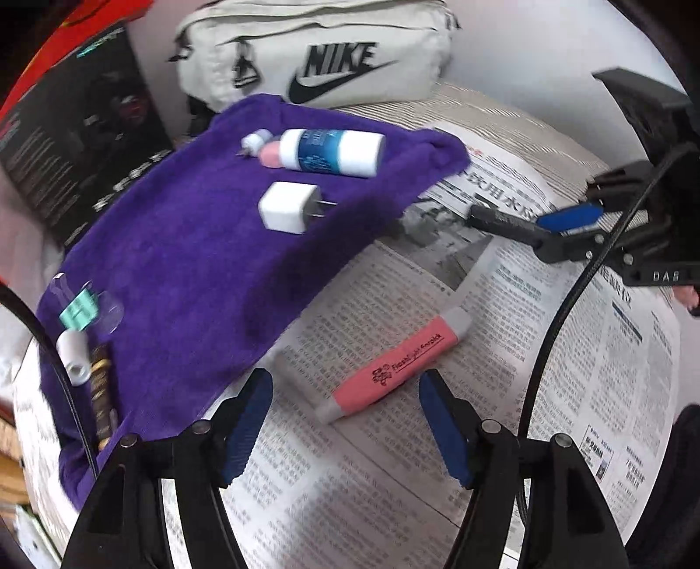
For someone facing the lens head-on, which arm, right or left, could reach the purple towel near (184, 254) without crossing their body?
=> right
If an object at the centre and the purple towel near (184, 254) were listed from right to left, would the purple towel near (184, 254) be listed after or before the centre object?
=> after
